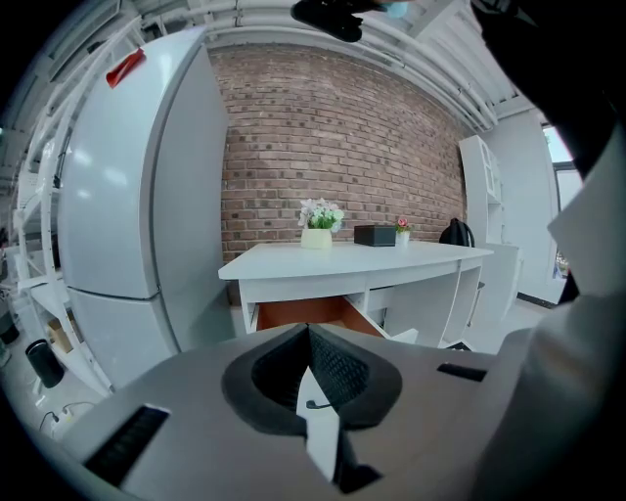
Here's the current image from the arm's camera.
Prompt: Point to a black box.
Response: [374, 235]

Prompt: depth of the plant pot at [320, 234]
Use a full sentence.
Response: The plant pot at [320, 234] is at a depth of 555 millimetres.

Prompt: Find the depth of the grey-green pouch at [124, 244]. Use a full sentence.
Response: I'd need a view that shows the grey-green pouch, and this one doesn't.

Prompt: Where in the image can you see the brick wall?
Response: [333, 136]

